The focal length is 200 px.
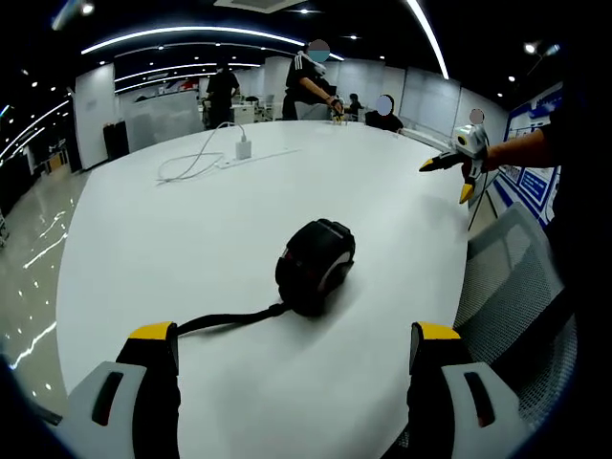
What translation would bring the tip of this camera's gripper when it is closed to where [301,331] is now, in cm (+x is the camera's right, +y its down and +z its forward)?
(-0.3, 3.9, 7.1)

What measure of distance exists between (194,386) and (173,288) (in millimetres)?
122

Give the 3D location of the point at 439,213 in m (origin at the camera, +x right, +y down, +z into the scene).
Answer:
(0.348, -0.052, 0.424)

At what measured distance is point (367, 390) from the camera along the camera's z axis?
13.9cm

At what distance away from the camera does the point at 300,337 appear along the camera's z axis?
182 mm

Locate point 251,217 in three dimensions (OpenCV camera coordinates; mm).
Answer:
(-84, -28, 327)

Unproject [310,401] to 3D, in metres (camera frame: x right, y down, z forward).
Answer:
(0.008, 0.144, 0.131)

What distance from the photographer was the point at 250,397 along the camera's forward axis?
0.419ft

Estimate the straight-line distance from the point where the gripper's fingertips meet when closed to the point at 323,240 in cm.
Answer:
7.9

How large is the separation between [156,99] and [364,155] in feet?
3.54

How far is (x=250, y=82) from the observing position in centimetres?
510.6

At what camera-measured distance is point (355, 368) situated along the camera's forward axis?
0.516 feet

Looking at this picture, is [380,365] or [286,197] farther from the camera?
[286,197]

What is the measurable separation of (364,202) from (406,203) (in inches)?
4.93

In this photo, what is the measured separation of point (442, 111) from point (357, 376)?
222.32 inches

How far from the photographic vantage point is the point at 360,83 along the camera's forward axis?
14.393 feet

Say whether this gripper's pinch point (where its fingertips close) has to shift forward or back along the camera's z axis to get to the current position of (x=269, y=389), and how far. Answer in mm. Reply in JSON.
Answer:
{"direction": "forward", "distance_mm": 20}

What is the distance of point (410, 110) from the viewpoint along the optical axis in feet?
13.03

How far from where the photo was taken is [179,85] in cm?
395.1

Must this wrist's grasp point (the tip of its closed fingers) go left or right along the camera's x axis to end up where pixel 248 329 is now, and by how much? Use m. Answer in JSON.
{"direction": "left", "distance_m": 0.057}

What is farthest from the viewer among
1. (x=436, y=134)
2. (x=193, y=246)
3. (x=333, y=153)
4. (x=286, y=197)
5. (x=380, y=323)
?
(x=436, y=134)

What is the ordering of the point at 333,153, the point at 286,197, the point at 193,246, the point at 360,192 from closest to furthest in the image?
the point at 193,246
the point at 286,197
the point at 360,192
the point at 333,153

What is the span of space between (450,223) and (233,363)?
0.52 metres

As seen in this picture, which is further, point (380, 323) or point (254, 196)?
point (254, 196)

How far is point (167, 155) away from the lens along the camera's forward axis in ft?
1.92

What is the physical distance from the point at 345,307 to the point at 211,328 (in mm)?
146

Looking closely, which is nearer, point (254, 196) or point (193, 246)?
point (193, 246)
